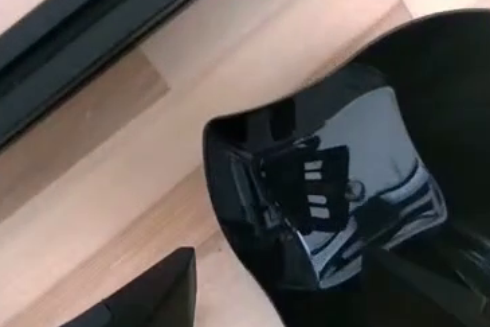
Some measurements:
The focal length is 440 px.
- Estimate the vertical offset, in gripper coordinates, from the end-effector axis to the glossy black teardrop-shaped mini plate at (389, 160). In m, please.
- up 0.025 m
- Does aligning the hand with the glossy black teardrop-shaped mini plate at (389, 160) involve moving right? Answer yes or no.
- yes
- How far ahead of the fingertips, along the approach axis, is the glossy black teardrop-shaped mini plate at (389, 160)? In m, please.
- 0.011 m
